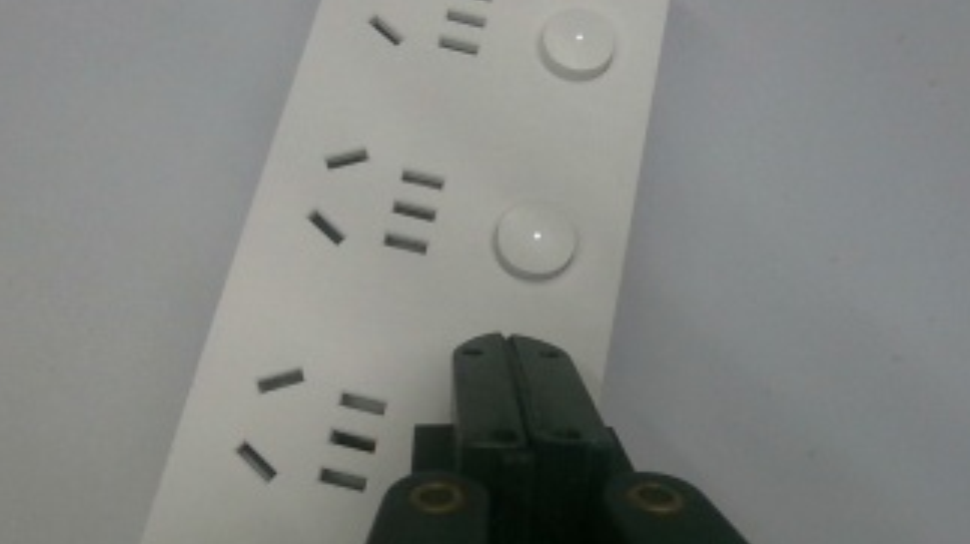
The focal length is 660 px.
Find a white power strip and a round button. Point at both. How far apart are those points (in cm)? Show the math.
White power strip: at (439, 223), depth: about 12.1 cm
Round button: at (575, 46), depth: about 13.2 cm
Offset across the image: about 4.7 cm
Depth offset = 13.2 - 12.1 = 1.1 cm
Total distance = sqrt(offset across the image^2 + depth offset^2) = sqrt(4.7^2 + 1.1^2) = 4.8 cm
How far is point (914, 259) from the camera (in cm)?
16.0
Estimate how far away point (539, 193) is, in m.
0.12
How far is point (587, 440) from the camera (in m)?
0.07
